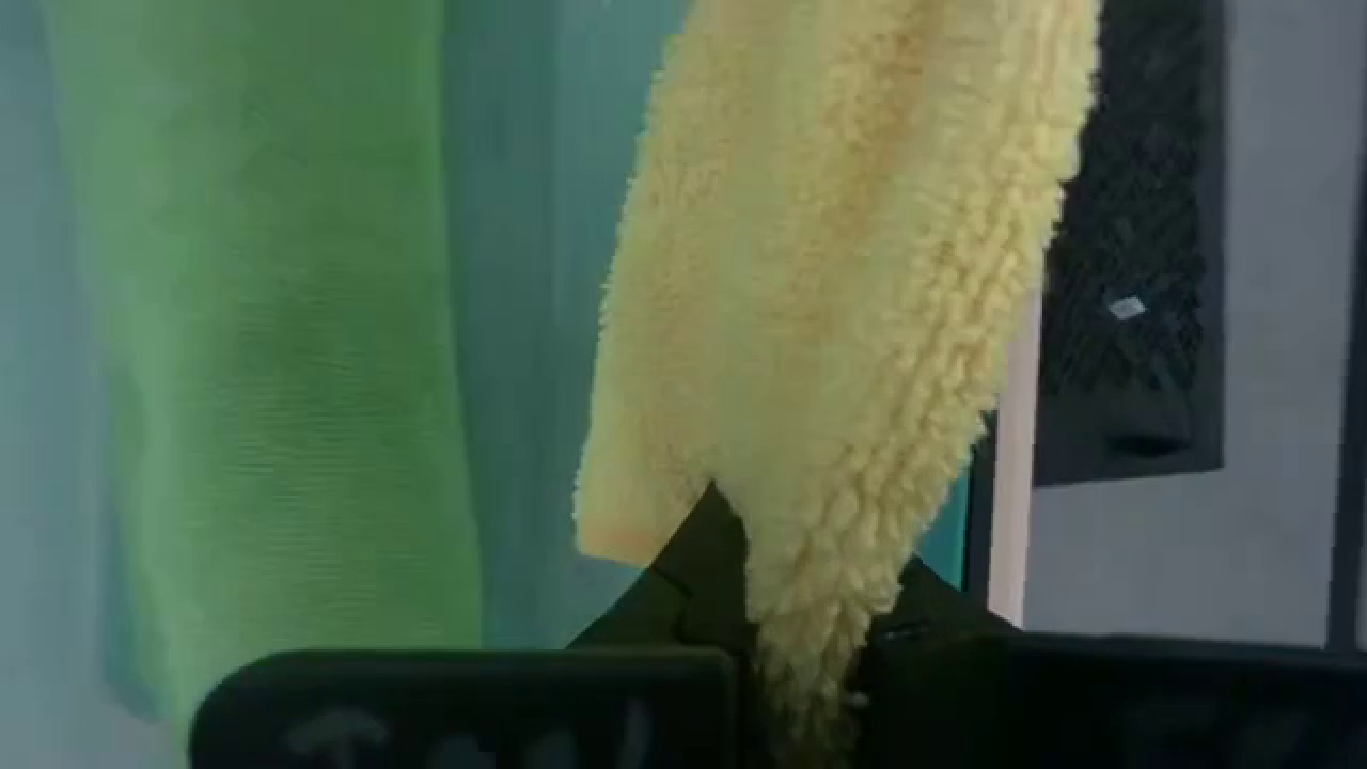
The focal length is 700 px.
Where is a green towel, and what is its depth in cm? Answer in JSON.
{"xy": [248, 105], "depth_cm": 13.5}
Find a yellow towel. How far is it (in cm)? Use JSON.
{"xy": [857, 161], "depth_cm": 8.4}
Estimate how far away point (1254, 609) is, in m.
1.18
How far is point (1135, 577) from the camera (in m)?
1.03
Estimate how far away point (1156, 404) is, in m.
0.49
